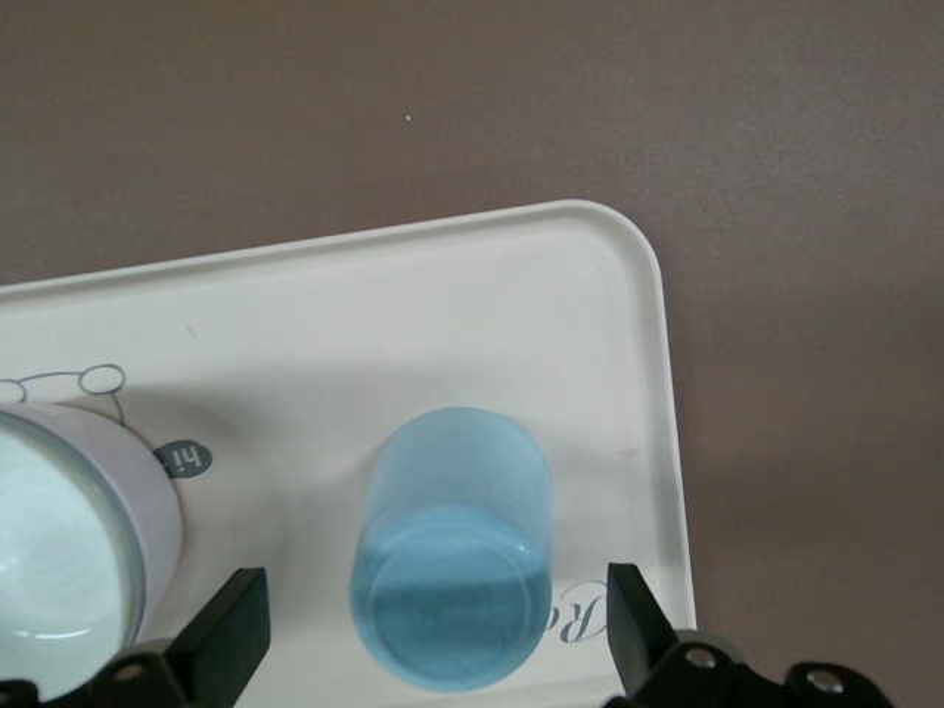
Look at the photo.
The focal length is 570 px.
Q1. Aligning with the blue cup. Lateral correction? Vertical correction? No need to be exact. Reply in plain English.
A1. 3 mm right and 15 mm up to line up with the blue cup.

